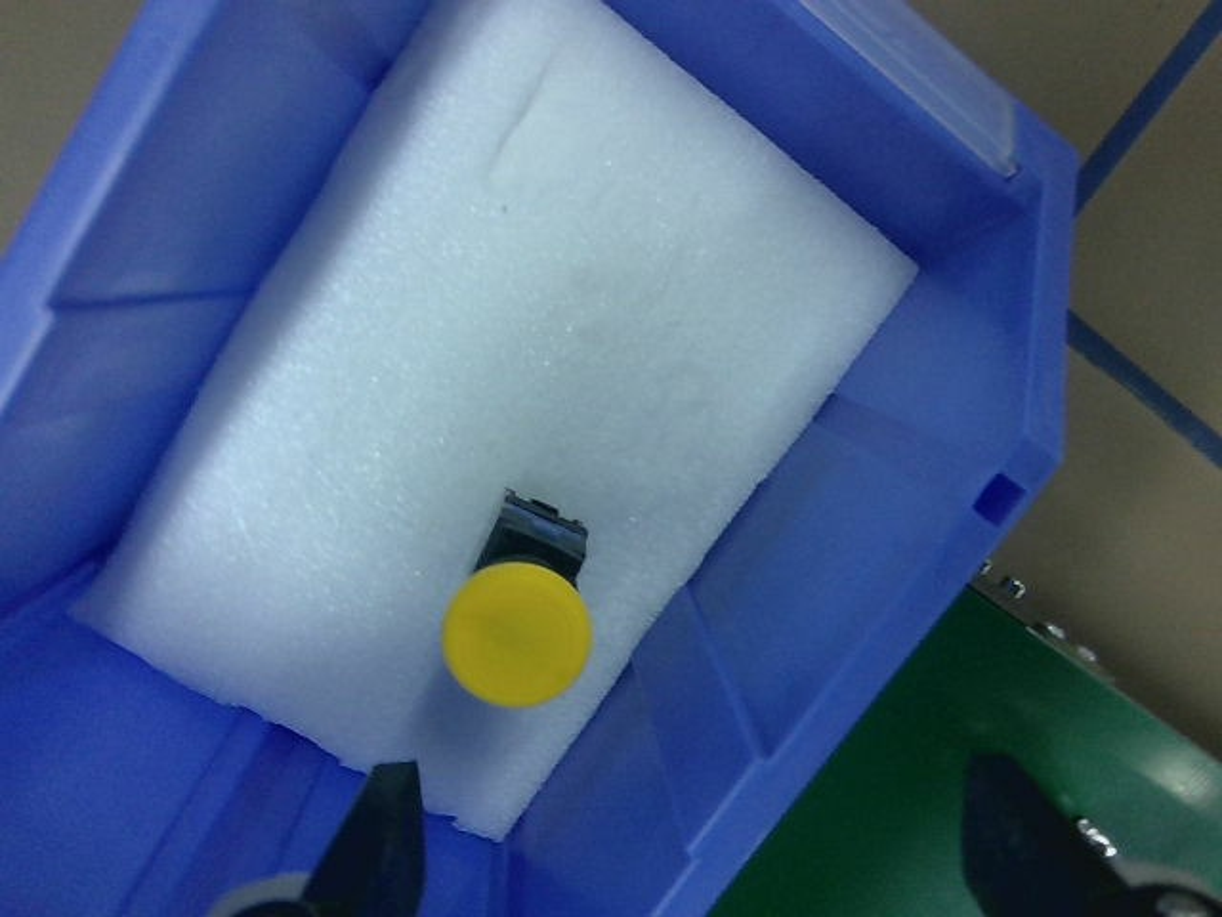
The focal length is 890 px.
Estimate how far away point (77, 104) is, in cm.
28.7
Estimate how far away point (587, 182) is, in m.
0.28
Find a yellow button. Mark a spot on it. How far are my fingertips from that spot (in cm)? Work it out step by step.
Where the fingertips would meet: pixel (685, 779), depth: about 16.0 cm
Yellow button: pixel (516, 635), depth: about 22.2 cm
Forward = object depth - fingertip depth = 22.2 - 16.0 = 6.2 cm
Right of the fingertips: about -3.7 cm
Down from the fingertips: about -1.4 cm
Straight-line distance = sqrt(forward^2 + right^2 + down^2) = sqrt(6.2^2 + (-3.7)^2 + (-1.4)^2) = 7.4 cm
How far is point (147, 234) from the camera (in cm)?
19.5
